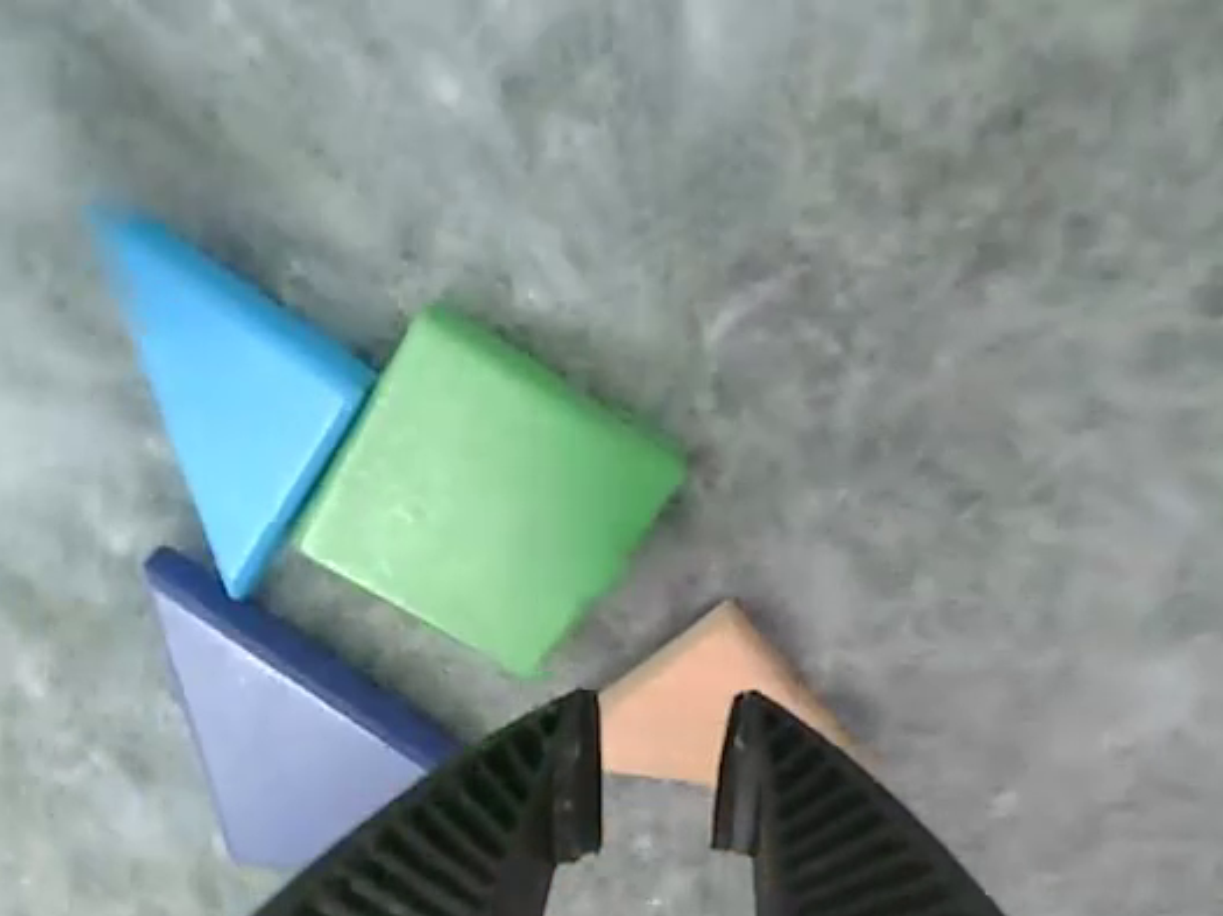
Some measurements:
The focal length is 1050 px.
camera depth of the tan triangle near [667, 709] (centimetres)	14.1
distance the light blue triangle near [259, 395] to the tan triangle near [667, 709] (centimetres)	6.4
closer to viewer the light blue triangle near [259, 395] vs the dark blue triangle near [310, 747]	light blue triangle
the green square near [488, 499] grasp width (centimetres)	3.6
the green square near [488, 499] camera distance (centimetres)	12.8
